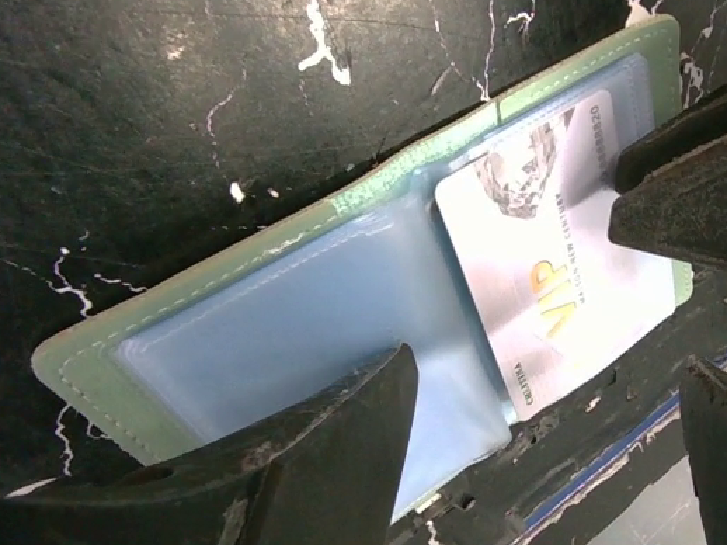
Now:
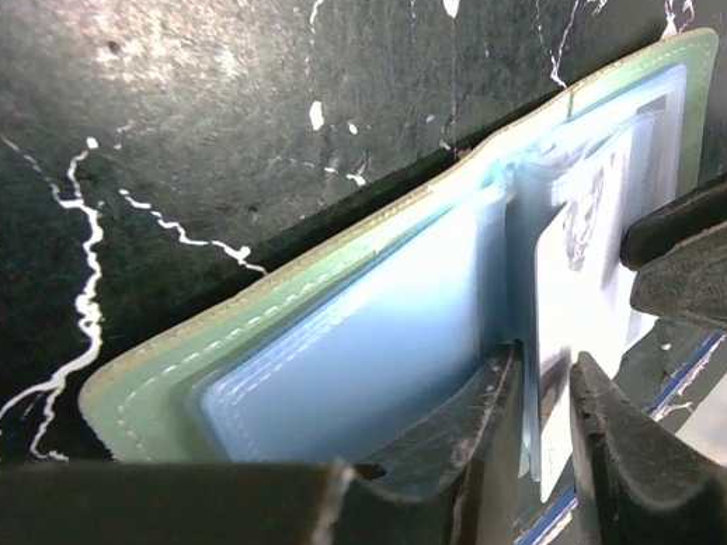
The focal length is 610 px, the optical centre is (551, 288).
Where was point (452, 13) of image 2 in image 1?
[346, 82]
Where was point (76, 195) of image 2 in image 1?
[66, 284]
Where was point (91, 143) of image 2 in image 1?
[65, 251]
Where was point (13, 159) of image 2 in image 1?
[17, 271]
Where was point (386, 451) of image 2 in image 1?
on the gripper
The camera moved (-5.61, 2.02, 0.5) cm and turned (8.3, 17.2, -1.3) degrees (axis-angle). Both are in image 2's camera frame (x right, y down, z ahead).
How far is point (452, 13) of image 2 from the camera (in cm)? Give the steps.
Same point in image 1: (346, 82)
Lens distortion: small
With the camera's turn undone = (346, 82) rotated by (-8.3, -17.2, 1.3) degrees = (131, 145)
Disparity in x = 131 - 452 = -321 px
Pixels from centre = 131 - 551 = -420 px
Depth = (focal length · move right - pixels from centre · move ahead) / disparity = (610 · (-5.61) - (-420) · 0.5) / (-321) = (-3422.1 - (-210)) / (-321) = -3212.1 / (-321) = 10.0 cm
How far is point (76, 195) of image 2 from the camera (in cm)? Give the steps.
Same point in image 1: (66, 284)
Lens distortion: too large to triangulate
Estimated depth ≈ 6.8 cm
